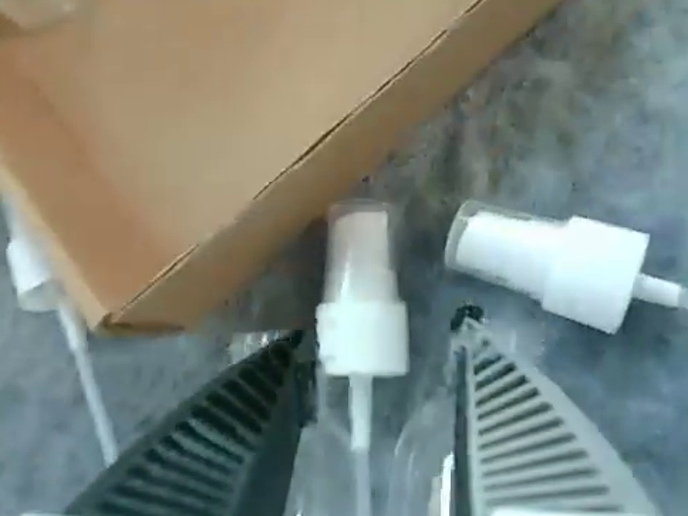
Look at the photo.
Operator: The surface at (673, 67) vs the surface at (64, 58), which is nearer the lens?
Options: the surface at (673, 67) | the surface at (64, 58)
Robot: the surface at (673, 67)
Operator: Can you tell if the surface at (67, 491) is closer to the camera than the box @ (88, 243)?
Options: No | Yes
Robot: No
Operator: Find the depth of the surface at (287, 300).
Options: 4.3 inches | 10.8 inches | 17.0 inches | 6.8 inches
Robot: 6.8 inches
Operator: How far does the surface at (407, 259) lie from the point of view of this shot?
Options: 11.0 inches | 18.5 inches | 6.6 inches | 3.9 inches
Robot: 6.6 inches
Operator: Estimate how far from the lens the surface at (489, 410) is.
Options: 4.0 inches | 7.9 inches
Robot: 4.0 inches
